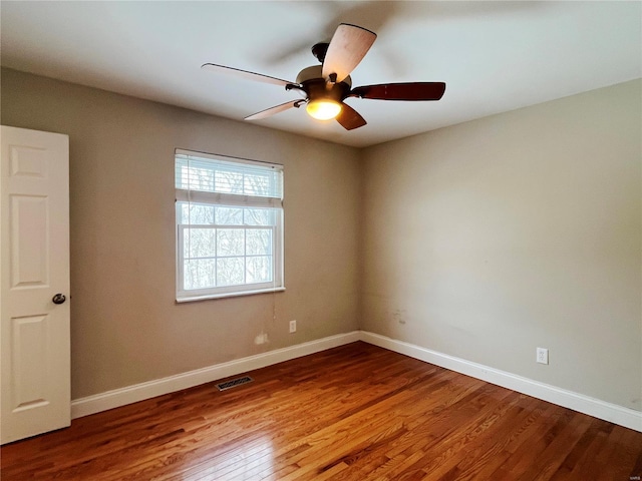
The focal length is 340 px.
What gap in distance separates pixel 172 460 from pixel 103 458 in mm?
420

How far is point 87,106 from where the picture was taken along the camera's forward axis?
2.54 m

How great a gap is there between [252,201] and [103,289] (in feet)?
4.82

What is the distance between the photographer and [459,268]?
3.37m

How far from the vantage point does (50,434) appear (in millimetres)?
2277

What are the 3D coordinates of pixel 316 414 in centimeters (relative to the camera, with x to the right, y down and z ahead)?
(-3, 132, 255)

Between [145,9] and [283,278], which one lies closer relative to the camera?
[145,9]

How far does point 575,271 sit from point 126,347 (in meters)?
3.61

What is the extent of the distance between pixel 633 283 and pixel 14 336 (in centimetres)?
422

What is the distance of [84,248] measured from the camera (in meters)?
2.54

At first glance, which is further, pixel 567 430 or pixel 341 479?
pixel 567 430

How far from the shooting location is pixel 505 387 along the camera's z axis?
301 cm

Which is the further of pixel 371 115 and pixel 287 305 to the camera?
pixel 287 305

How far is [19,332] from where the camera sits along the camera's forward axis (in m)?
2.21

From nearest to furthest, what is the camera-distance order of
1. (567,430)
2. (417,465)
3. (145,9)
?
(145,9), (417,465), (567,430)

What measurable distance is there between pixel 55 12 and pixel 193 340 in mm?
2460

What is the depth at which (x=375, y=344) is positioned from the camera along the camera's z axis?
4184 millimetres

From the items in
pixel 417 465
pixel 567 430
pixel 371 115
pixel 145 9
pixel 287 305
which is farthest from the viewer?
pixel 287 305

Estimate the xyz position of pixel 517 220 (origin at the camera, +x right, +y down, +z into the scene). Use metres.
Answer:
(1.72, -0.17, 2.96)

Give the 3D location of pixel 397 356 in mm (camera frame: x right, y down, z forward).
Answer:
(865, 1306, 3807)

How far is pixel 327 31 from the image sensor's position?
1852mm

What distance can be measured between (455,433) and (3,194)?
11.0ft

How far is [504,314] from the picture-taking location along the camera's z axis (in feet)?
10.0
